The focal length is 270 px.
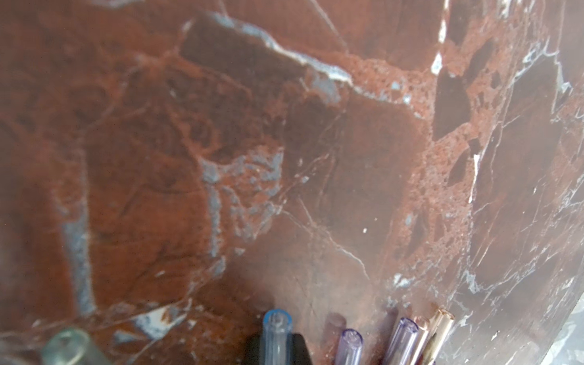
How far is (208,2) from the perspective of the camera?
5.6 cm

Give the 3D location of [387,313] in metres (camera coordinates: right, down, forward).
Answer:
(0.049, 0.064, 0.138)

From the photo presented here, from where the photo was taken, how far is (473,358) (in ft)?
0.83

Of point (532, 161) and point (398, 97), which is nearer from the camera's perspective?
point (398, 97)

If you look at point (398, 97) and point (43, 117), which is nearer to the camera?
point (43, 117)

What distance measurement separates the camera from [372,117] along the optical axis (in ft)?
0.30

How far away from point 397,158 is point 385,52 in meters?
0.04

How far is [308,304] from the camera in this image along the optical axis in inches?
4.00

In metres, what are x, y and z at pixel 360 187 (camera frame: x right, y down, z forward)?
(0.024, 0.002, 0.098)

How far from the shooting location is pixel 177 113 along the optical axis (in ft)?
0.19

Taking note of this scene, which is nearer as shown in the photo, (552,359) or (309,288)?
(309,288)

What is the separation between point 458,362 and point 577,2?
0.24m

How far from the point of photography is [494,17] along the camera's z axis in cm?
11.2

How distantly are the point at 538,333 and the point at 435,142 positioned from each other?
47.1cm

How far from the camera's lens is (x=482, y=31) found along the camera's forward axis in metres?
0.11

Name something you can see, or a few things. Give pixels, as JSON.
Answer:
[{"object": "clear cap", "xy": [277, 327]}]

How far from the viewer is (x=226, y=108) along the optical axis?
64mm

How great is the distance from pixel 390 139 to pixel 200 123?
68 millimetres
